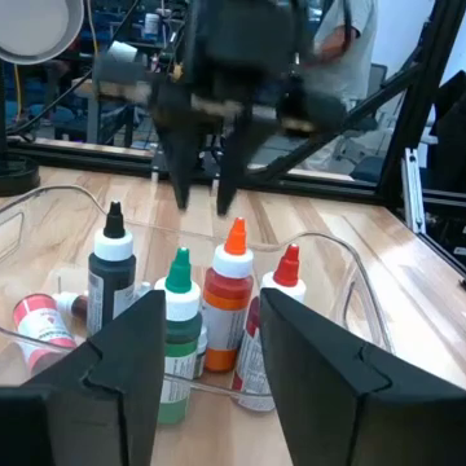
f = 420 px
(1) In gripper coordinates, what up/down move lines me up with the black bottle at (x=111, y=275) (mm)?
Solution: Shift 71 millimeters down.
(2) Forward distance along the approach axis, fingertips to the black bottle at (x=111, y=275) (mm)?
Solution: 174 millimeters in the pointing direction.
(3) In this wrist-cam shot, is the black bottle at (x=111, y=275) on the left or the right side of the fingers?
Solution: Left, judging by the image.
